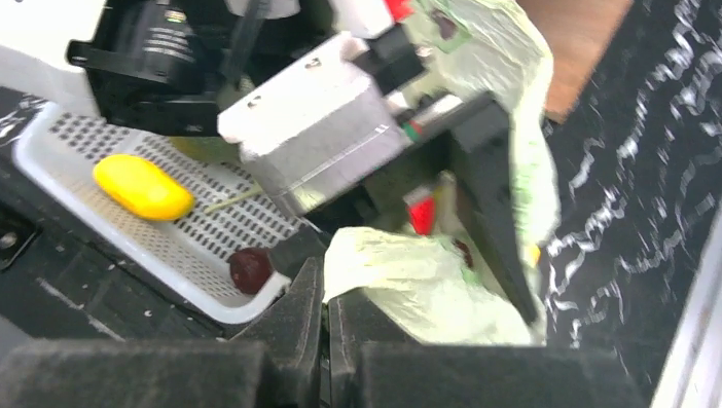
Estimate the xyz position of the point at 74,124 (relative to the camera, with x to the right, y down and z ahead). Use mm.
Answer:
(-341, -94, 506)

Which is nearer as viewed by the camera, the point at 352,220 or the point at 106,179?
the point at 352,220

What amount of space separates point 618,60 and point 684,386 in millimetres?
397

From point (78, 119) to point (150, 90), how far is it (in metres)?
0.37

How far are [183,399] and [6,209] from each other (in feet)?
2.20

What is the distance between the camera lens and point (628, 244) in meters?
0.51

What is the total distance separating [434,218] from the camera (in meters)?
0.21

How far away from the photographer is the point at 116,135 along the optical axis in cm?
55.2

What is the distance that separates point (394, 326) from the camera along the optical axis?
8.8 centimetres

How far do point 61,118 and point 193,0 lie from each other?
1.368 ft

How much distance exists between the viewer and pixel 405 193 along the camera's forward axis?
0.664 feet

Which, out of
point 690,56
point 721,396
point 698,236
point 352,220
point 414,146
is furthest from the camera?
point 690,56

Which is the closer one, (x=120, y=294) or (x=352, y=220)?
(x=352, y=220)

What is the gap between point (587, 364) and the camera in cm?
3.4

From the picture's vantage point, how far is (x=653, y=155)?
21.71 inches

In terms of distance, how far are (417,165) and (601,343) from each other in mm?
405

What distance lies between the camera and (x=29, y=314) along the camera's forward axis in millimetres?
498

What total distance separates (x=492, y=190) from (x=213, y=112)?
0.462ft

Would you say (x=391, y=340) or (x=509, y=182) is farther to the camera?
(x=509, y=182)

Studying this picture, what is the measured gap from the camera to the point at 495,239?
0.20 m

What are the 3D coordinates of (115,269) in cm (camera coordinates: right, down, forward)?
(-29.8, 8.0, 52.0)

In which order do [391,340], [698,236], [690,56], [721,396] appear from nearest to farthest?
[391,340] < [721,396] < [698,236] < [690,56]

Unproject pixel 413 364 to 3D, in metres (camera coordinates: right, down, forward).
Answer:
(0.004, 0.012, 0.033)
